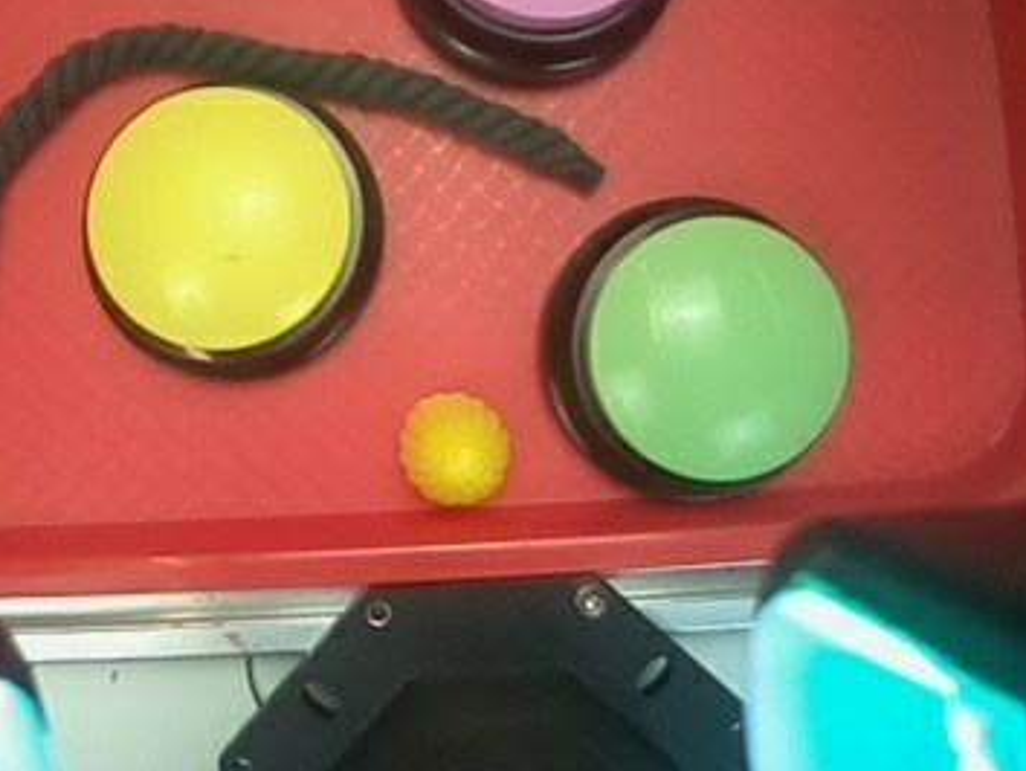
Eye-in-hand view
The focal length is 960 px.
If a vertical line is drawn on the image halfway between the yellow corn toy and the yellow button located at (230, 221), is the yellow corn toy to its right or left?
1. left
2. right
2
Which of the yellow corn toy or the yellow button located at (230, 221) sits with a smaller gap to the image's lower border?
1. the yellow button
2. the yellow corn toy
2
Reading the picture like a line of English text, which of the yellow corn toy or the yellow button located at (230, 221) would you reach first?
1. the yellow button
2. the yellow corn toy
1
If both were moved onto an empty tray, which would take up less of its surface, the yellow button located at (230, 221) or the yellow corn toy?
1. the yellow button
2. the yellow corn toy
2
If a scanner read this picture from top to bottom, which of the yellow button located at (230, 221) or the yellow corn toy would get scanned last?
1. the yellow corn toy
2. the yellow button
1
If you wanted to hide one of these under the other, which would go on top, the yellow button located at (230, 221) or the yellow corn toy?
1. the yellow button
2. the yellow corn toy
1
